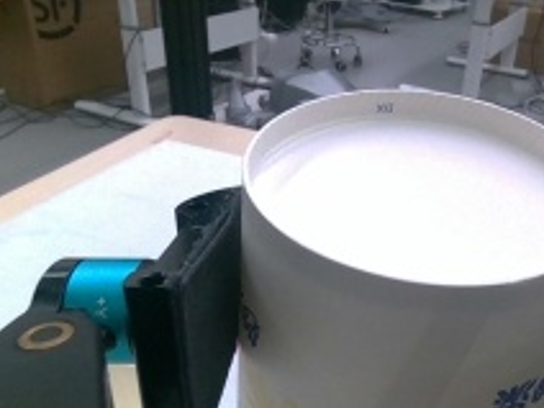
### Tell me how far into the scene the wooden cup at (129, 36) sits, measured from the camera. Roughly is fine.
This image doesn't seem to have a wooden cup in it.

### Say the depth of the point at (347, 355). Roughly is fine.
7 centimetres

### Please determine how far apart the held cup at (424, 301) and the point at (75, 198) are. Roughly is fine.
50 centimetres

